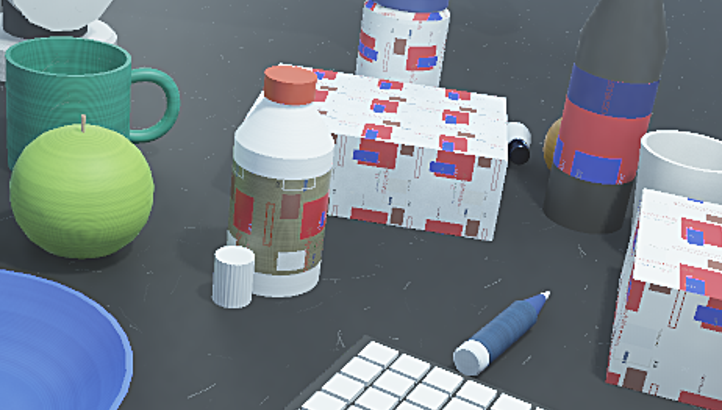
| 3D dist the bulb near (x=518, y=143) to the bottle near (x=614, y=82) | 14 centimetres |
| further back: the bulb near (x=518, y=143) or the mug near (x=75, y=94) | The bulb |
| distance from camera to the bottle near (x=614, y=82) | 72 centimetres |
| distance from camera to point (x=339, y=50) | 109 centimetres |
